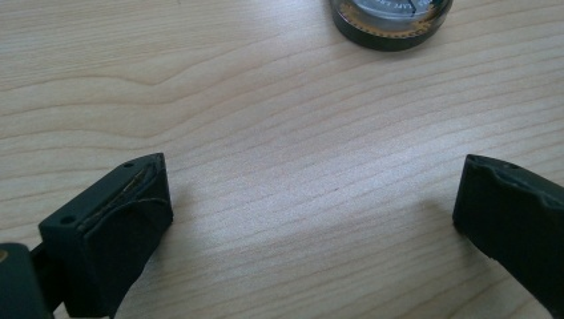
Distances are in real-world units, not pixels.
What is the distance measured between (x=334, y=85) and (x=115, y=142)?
8.8cm

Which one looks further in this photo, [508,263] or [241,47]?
[241,47]

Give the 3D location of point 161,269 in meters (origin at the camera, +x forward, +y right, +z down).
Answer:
(0.090, -0.038, 0.034)

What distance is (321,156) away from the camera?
105 mm

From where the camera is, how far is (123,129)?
0.362 ft

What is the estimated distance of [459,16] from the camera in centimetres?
13.4

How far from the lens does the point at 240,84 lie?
119 mm

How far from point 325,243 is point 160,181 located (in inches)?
2.09

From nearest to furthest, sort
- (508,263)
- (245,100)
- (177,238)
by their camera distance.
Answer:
(508,263) < (177,238) < (245,100)

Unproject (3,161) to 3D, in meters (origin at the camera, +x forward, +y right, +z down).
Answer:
(0.105, -0.102, 0.001)

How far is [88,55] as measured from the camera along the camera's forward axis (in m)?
0.126

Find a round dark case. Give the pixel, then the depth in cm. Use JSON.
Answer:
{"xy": [389, 23], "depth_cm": 11.7}

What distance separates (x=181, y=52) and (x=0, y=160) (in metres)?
0.078

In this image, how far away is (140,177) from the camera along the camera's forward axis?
71mm

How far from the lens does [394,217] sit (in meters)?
0.095

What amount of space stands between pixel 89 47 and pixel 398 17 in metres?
0.133

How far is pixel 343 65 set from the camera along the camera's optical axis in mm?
122

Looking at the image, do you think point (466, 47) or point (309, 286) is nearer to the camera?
point (309, 286)
